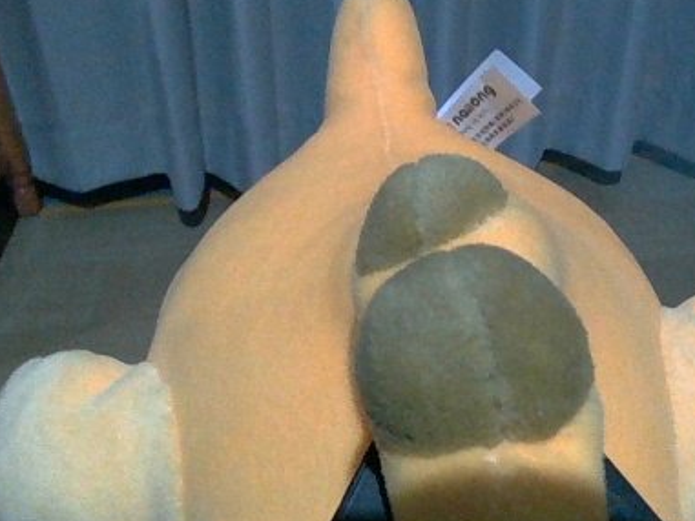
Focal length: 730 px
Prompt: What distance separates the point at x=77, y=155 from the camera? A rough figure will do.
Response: 43 in

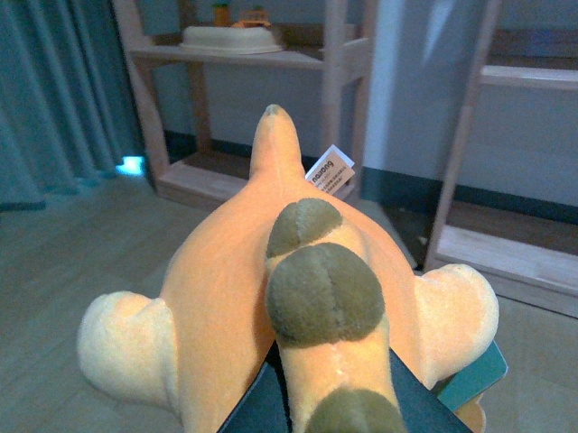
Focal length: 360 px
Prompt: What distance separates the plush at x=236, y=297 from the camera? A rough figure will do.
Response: 5 in

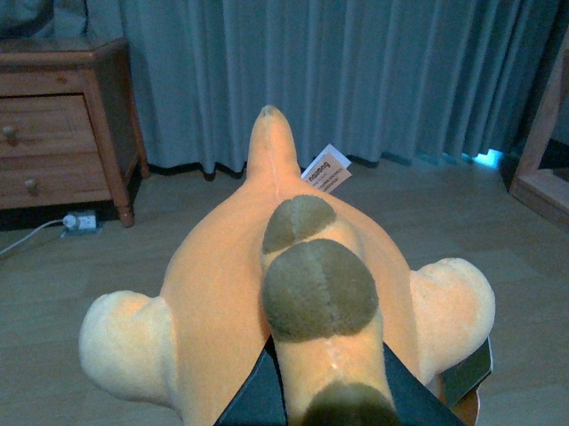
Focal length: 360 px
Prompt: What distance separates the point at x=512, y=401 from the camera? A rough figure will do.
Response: 26 in

